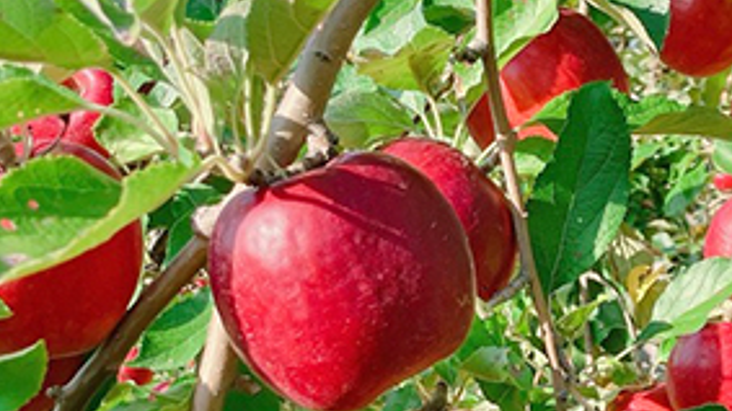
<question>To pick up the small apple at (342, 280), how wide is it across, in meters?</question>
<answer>0.081</answer>
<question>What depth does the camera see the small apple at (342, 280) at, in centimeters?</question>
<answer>59.0</answer>
